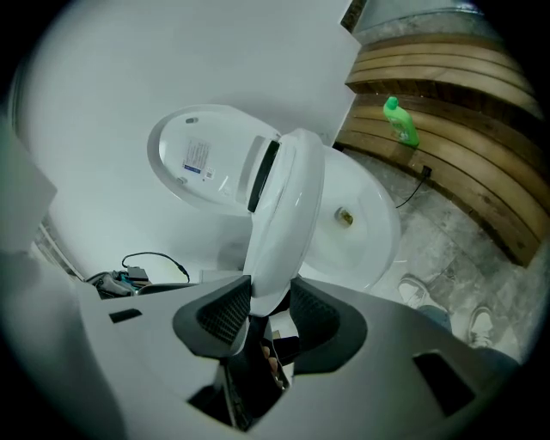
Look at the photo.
Distance (the raised lid at (202, 159), the spot at pixel (229, 136)) (meters): 0.151
